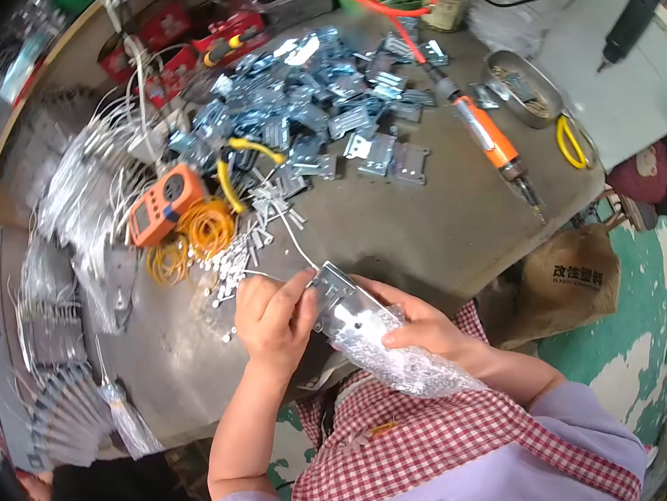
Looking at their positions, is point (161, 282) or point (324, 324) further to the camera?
point (161, 282)

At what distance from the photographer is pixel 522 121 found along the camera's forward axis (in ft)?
1.065

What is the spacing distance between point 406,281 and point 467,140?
226 mm

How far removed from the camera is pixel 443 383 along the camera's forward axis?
0.751 ft

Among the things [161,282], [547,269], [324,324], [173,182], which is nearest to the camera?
[324,324]

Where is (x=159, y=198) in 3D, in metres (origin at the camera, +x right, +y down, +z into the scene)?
(-0.244, -0.071, 0.319)

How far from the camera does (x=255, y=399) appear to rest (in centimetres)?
24.5

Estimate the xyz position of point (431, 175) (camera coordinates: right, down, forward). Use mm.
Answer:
(131, -101, 338)

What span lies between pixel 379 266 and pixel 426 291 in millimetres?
68

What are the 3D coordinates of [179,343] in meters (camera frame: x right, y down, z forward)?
(-0.232, 0.138, 0.342)

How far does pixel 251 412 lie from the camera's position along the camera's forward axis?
245mm

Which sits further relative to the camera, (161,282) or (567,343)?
(567,343)

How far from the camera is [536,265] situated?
2.953ft

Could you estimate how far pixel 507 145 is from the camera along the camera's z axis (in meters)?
0.301

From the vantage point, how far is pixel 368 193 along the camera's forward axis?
34.8 cm

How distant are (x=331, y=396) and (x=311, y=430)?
0.282ft

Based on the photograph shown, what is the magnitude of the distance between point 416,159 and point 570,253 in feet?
3.283

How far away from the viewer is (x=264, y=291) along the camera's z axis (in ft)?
0.752

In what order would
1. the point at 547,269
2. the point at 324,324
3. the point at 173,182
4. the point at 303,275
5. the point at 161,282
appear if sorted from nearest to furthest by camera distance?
the point at 303,275
the point at 324,324
the point at 173,182
the point at 161,282
the point at 547,269

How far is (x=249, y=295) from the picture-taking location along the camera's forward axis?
0.237 m

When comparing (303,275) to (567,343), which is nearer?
(303,275)

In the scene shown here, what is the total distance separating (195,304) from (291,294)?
21.8cm

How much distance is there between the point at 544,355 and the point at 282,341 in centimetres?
130.2
